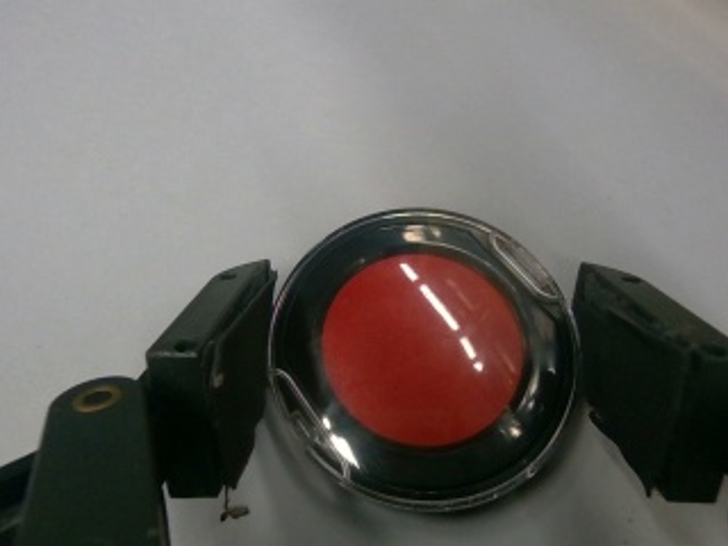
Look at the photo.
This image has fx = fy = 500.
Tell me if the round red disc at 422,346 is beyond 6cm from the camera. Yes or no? Yes
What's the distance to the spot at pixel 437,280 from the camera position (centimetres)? 9.0cm
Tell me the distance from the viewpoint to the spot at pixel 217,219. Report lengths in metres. 0.122m
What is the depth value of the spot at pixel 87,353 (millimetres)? 107mm
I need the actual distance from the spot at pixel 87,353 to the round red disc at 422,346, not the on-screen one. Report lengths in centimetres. 7.3cm
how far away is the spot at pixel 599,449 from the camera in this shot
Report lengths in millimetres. 90mm
